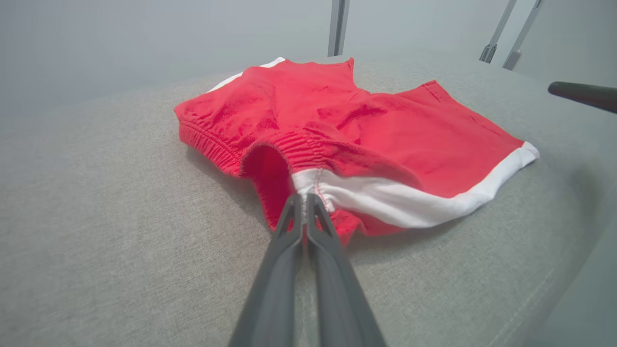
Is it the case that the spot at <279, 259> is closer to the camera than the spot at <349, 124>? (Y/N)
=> Y
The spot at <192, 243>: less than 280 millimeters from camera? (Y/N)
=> Y
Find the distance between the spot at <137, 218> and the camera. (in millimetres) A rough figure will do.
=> About 162 millimeters
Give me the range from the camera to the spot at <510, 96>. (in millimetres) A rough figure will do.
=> About 380 millimeters
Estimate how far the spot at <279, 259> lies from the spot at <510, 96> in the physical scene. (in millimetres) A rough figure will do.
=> About 491 millimeters
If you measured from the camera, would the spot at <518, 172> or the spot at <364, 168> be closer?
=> The spot at <364, 168>
